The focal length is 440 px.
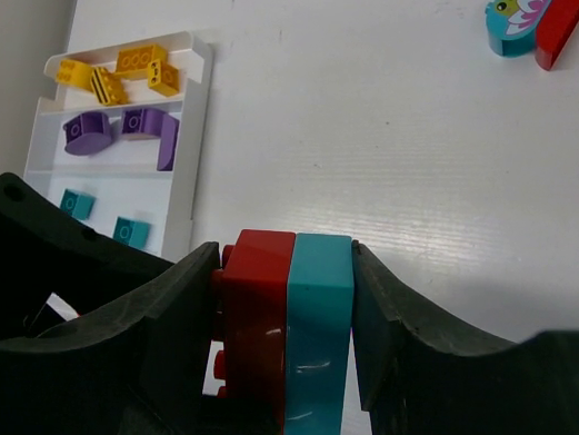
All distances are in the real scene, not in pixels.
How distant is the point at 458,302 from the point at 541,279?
62 millimetres

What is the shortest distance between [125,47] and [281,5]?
0.208m

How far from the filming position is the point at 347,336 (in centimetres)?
13.0

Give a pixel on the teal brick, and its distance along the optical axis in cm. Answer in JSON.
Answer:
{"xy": [320, 313], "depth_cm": 12.8}

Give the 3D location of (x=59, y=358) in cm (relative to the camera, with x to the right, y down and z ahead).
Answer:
(-2.8, 1.7, 5.3)

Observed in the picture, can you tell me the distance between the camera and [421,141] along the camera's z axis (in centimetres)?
37.2

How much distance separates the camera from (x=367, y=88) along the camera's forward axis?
403 mm

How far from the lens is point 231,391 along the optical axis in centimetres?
14.4

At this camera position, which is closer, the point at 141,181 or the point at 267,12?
the point at 267,12

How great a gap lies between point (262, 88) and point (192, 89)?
0.253ft

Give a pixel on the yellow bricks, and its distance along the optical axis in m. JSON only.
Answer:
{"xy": [123, 68], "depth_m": 0.533}

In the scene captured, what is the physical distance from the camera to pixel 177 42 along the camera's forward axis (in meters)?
0.502

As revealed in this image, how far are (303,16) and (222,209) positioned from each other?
0.722 ft

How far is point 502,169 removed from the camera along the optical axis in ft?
1.113

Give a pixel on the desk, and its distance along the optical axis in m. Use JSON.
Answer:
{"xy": [379, 136], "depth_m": 0.391}

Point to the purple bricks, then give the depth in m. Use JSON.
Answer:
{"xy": [128, 127], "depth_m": 0.516}

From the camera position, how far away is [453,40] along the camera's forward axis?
14.53 inches

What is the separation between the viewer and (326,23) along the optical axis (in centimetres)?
43.2

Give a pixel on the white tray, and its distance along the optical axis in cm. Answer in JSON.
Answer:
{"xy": [193, 158], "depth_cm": 47.7}

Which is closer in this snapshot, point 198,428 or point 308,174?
point 198,428

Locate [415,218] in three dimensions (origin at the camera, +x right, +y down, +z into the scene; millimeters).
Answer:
(106, 1, 368)

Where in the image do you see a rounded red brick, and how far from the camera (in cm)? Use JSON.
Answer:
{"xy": [563, 19], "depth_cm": 30.2}

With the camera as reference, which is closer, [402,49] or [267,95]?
[402,49]
